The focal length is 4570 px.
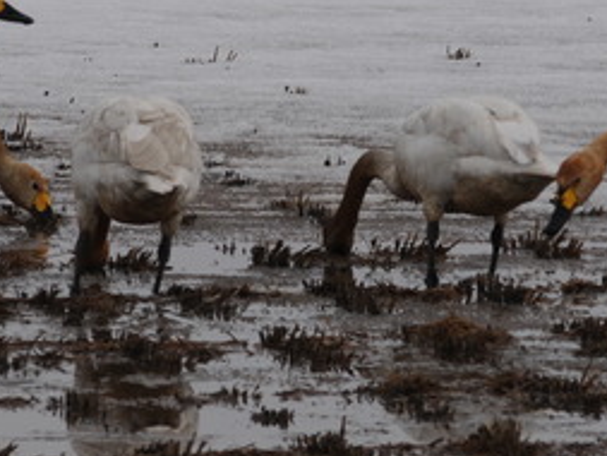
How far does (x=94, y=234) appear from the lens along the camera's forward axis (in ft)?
87.9

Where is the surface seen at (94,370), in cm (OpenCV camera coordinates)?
(-98, 67, 2138)

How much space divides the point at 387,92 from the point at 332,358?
77.7 feet

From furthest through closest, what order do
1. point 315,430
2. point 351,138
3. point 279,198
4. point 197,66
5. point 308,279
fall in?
point 197,66
point 351,138
point 279,198
point 308,279
point 315,430

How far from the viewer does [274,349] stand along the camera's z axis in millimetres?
22477

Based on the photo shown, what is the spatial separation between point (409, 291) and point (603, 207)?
7.37 meters

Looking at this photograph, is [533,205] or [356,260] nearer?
[356,260]

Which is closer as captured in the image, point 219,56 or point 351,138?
point 351,138

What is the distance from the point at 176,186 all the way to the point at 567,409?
602 cm

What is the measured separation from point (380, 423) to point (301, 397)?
100cm

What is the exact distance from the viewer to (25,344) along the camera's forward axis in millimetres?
22239

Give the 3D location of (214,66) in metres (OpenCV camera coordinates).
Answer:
(-0.94, -1.71, 48.11)

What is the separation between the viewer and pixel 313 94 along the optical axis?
44925 mm

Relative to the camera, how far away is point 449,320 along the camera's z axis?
22853 mm

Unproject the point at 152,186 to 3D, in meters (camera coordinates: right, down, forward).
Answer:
(-0.85, -0.23, 25.54)

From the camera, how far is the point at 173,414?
64.1ft

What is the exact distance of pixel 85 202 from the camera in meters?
26.5

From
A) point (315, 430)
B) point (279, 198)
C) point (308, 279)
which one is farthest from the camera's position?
point (279, 198)

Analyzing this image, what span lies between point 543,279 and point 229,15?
29.6 metres

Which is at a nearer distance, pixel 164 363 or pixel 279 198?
pixel 164 363

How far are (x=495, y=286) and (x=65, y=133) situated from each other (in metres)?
14.4

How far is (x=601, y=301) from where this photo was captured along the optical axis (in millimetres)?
25792

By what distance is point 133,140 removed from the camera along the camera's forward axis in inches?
1017
